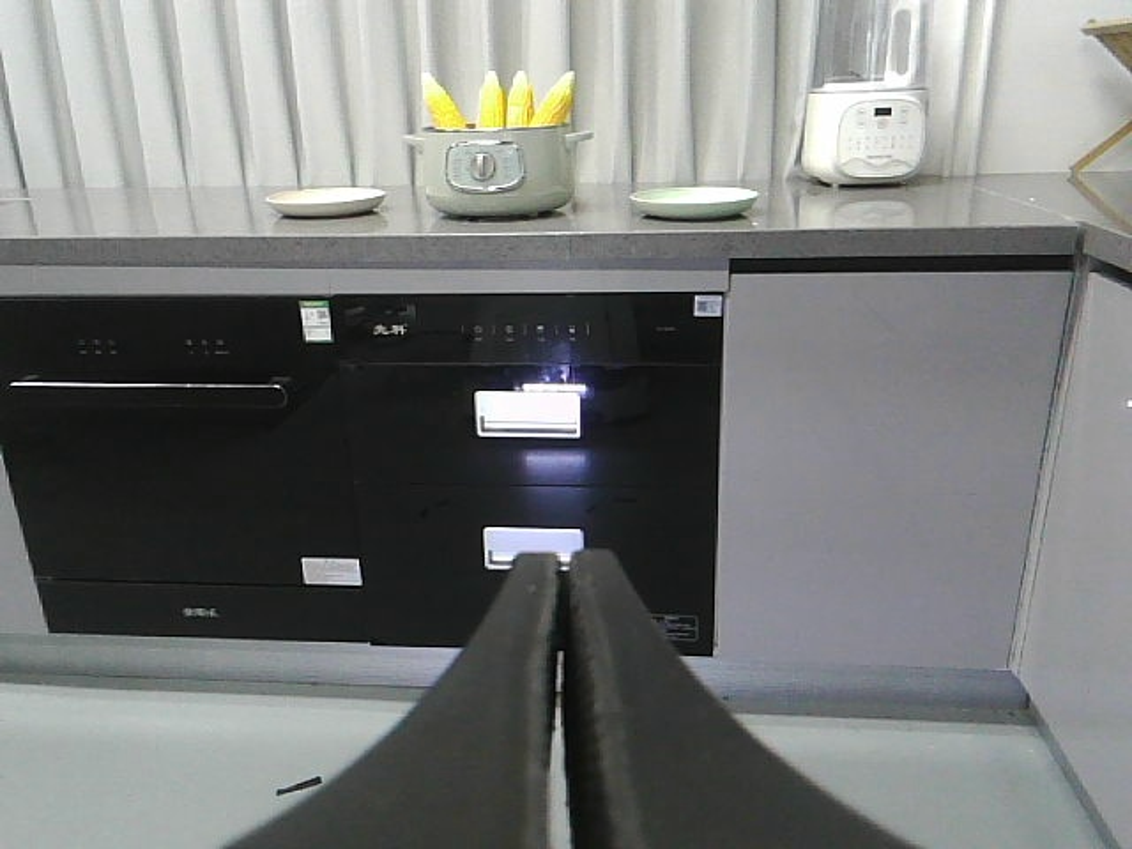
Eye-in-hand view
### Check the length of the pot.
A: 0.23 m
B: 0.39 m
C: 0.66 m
A

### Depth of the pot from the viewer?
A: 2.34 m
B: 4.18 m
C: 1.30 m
C

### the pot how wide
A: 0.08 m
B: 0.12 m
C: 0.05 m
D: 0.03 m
B

